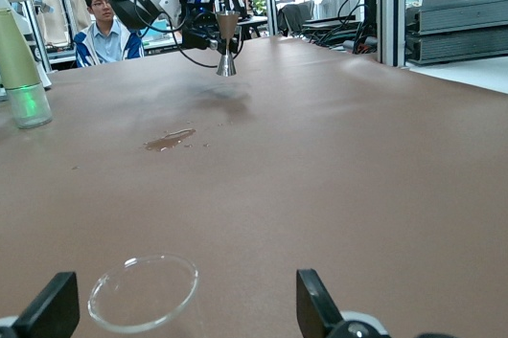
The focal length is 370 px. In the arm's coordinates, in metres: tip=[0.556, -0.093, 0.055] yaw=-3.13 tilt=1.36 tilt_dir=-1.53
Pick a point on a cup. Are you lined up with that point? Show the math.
Cup: at (141, 301)
Spot straight below the gripper: below the image
Offset right in the image ≈ -0.044 m
Offset up in the image ≈ 0.060 m
Image right, in the arm's axes = (cos(yaw), sin(yaw)) = (cos(-3.13), sin(-3.13)) = (-1.000, -0.012)
Image up, in the arm's axes = (-sin(yaw), cos(yaw)) = (0.012, -1.000)
Move = offset right × image right + offset up × image up = -0.044 × (-1.000, -0.012) + 0.060 × (0.012, -1.000) = (0.045, -0.059) m
Goal = tip + move = (0.556, -0.093) + (0.045, -0.059) = (0.601, -0.152) m
Distance to move = √(0.045² + (-0.059)²) = 0.074 m
Lined up (within 0.02 m)? 0.074 ≥ 0.02, so no
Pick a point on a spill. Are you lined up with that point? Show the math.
Spill: at (171, 140)
Spot straight below the gripper: below the image
Offset right in the image ≈ -0.056 m
Offset up in the image ≈ 0.387 m
Image right, in the arm's axes = (cos(yaw), sin(yaw)) = (cos(-3.13), sin(-3.13)) = (-1.000, -0.012)
Image up, in the arm's axes = (-sin(yaw), cos(yaw)) = (0.012, -1.000)
Move = offset right × image right + offset up × image up = -0.056 × (-1.000, -0.012) + 0.387 × (0.012, -1.000) = (0.061, -0.386) m
Goal = tip + move = (0.556, -0.093) + (0.061, -0.386) = (0.617, -0.479) m
Distance to move = √(0.061² + (-0.386)²) = 0.391 m
Lined up (within 0.02 m)? 0.391 ≥ 0.02, so no
